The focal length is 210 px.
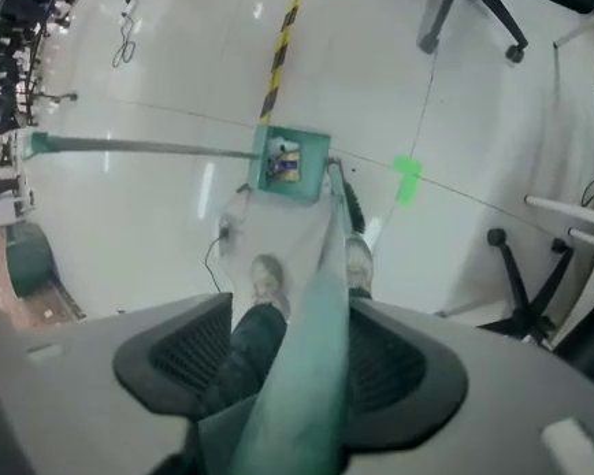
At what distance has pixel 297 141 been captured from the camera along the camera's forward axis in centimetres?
64.2

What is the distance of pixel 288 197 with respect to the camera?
73.9 centimetres

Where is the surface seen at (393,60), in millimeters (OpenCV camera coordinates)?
(334, -568, 499)

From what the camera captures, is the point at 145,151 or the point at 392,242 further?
the point at 392,242

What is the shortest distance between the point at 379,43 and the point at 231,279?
1113 mm

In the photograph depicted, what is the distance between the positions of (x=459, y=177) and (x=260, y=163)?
2.198 ft

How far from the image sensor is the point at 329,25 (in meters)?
0.494

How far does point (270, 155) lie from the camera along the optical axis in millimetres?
651

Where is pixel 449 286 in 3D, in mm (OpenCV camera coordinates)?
(578, 206, 702)

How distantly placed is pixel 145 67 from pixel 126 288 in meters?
1.435

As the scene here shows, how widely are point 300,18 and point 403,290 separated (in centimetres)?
109.9

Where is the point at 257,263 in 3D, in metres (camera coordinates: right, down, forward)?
(-0.161, 0.110, 0.859)

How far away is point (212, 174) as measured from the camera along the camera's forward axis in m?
0.784

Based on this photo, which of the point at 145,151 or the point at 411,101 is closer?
the point at 145,151

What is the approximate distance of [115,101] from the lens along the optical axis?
0.802 metres

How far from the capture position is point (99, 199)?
106.3 cm

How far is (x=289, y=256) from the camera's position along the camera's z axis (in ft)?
2.673

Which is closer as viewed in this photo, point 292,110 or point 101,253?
point 292,110

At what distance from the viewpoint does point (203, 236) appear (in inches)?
35.14

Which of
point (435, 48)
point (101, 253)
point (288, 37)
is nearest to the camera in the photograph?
point (435, 48)

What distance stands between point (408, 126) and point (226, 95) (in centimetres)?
68.6

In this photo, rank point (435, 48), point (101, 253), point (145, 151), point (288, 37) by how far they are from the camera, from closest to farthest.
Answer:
point (145, 151), point (435, 48), point (288, 37), point (101, 253)

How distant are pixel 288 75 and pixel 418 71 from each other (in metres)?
0.453
